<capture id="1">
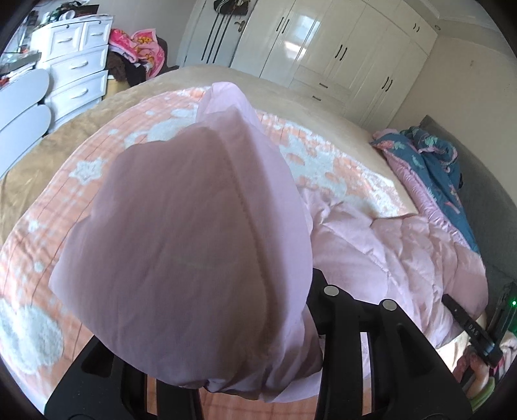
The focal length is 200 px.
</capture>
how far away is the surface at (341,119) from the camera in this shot 142 centimeters
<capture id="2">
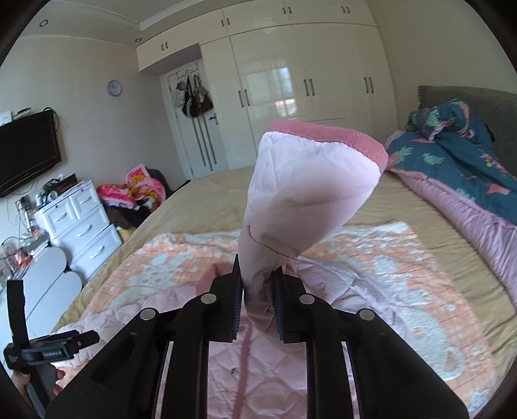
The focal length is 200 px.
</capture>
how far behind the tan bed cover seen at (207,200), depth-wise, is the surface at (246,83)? 97 centimeters
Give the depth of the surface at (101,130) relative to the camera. 152 centimeters
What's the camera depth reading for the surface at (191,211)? 98 centimeters
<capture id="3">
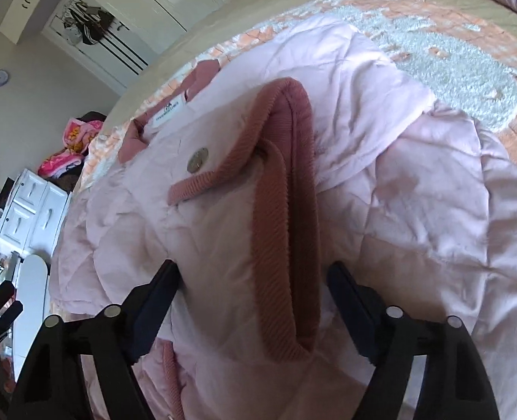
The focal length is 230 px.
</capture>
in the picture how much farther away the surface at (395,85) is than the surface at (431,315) 4 centimeters
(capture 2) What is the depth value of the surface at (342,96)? 197 centimeters
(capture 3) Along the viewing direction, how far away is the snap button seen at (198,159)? 12 centimeters
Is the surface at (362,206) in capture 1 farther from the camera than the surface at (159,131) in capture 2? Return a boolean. false
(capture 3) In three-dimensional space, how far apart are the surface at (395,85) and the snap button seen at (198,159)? 13 centimeters
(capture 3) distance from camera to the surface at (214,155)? 11 centimeters
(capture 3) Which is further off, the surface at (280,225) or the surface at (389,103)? the surface at (389,103)
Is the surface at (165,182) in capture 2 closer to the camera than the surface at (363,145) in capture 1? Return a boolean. false
